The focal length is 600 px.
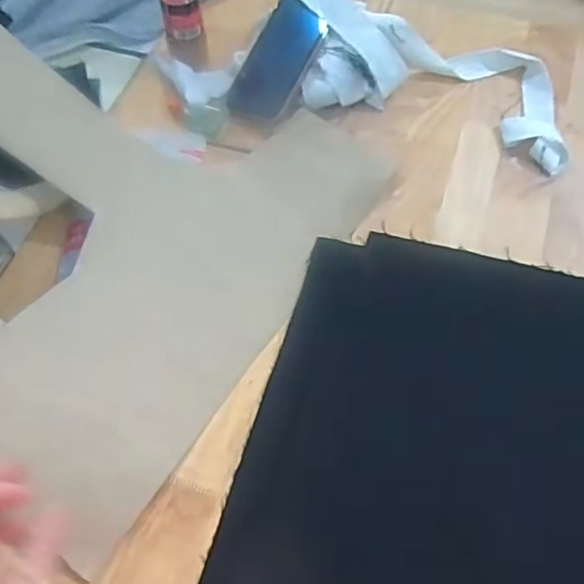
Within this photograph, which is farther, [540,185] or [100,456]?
[540,185]

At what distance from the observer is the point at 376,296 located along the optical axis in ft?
1.656

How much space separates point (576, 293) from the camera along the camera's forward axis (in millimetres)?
501

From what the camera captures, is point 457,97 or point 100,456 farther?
point 457,97

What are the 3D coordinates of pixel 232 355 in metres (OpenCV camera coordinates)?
(-0.048, 0.051, 0.481)

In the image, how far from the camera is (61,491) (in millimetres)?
416

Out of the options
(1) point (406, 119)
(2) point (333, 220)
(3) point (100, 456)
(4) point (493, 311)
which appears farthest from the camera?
(1) point (406, 119)

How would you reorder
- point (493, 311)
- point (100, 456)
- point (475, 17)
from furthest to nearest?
point (475, 17) → point (493, 311) → point (100, 456)

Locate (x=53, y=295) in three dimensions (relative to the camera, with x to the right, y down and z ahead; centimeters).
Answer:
(-18.6, 0.3, 46.5)

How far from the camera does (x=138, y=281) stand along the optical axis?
49.3cm

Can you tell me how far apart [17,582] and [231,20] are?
629 millimetres

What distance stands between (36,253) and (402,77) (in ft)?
1.294

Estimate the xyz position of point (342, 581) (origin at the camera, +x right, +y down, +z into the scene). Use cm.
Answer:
(3.4, 19.3, 39.6)

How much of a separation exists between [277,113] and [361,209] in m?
0.136

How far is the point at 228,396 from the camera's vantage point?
46.6cm

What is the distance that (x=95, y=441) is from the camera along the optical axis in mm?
436

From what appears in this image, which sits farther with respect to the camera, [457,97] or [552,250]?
[457,97]

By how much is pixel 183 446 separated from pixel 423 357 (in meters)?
0.195

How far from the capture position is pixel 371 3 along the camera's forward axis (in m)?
0.701

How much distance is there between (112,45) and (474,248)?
1.511ft

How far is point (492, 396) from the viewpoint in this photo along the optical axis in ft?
1.462

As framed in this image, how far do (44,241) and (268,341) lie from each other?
0.748 ft

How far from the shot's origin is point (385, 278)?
51.5cm
